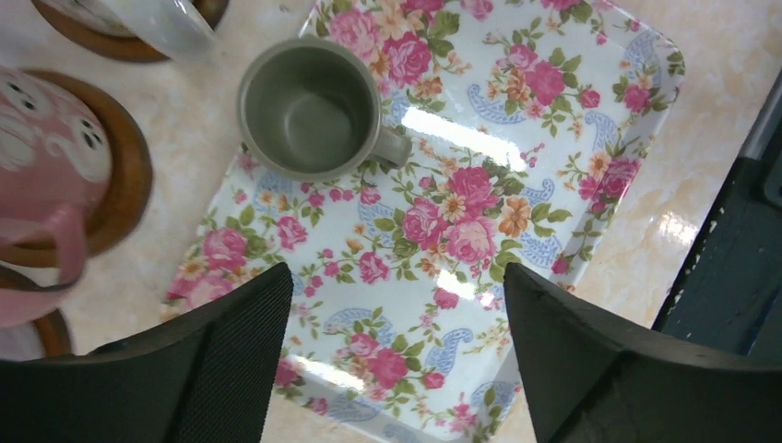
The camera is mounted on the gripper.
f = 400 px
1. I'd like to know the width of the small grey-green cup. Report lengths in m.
0.064
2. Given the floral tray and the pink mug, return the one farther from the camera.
floral tray
